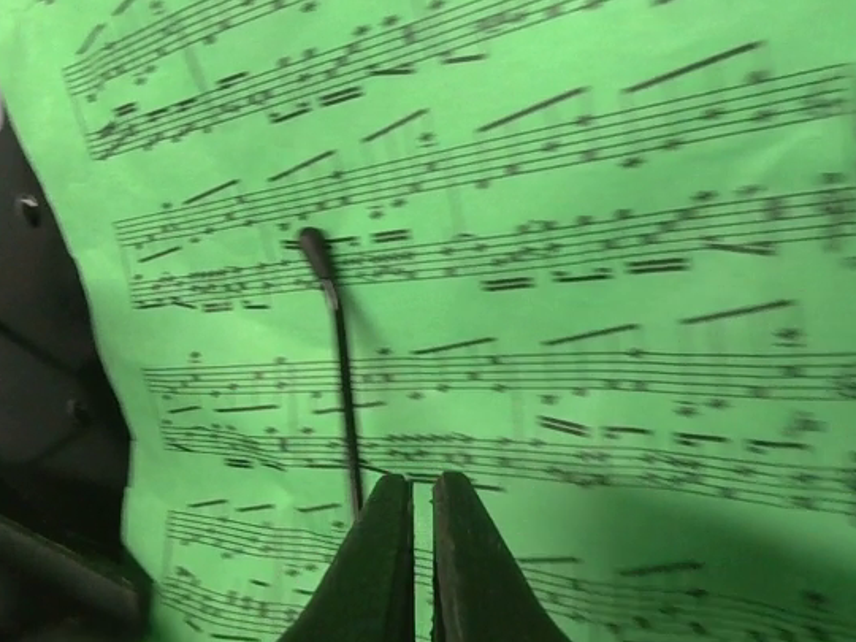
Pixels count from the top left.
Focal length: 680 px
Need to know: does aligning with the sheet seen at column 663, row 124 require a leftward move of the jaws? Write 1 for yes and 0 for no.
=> 0
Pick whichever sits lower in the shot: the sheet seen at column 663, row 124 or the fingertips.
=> the fingertips
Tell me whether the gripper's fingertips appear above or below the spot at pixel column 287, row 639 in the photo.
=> above
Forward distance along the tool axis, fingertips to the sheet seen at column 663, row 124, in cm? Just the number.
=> 2.9
